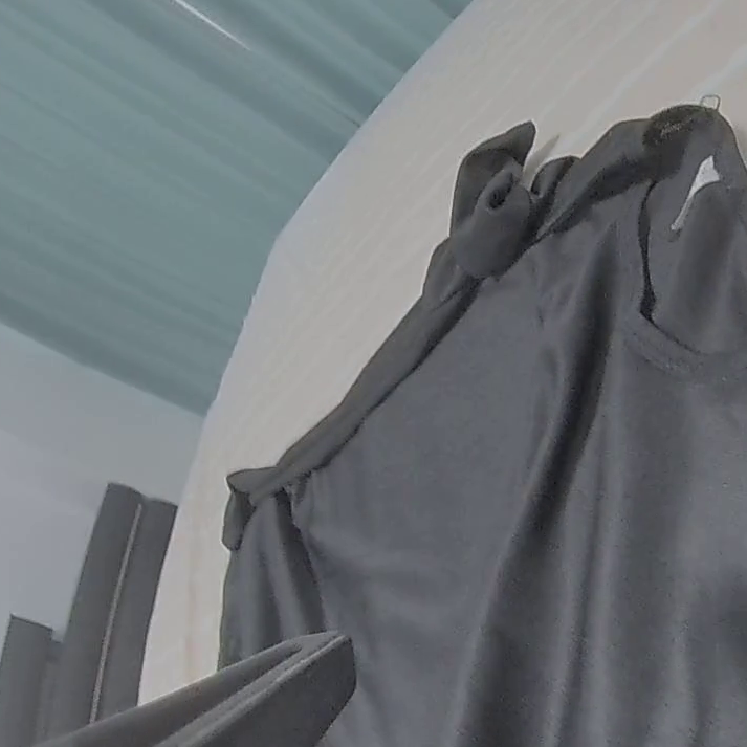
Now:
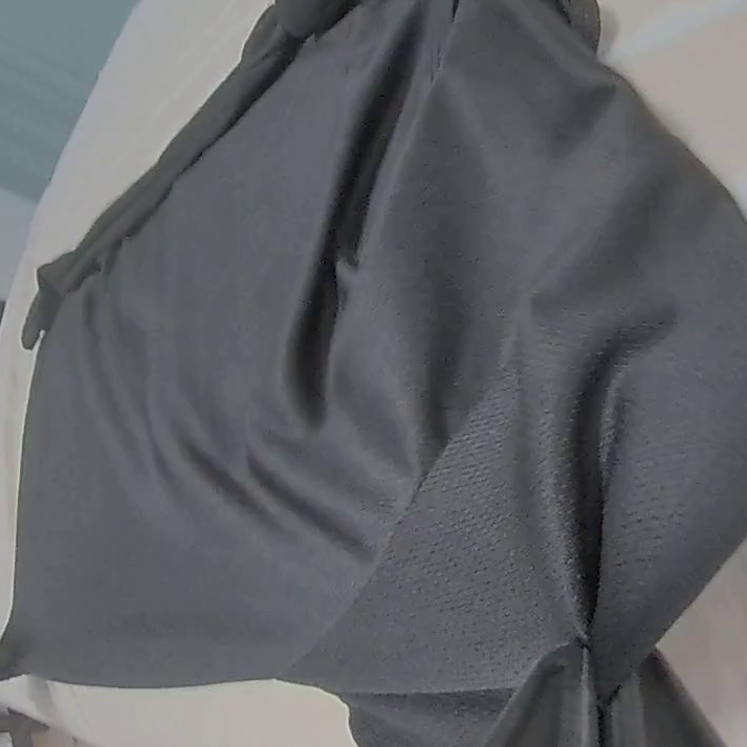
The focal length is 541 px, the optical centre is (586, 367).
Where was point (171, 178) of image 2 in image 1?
[360, 416]
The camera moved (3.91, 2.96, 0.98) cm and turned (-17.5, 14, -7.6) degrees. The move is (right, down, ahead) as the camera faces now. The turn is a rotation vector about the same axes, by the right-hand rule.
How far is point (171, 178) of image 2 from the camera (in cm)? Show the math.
Match in image 1: (360, 416)
Lens distortion: too large to triangulate
Depth by eye ≈ 29.3 cm
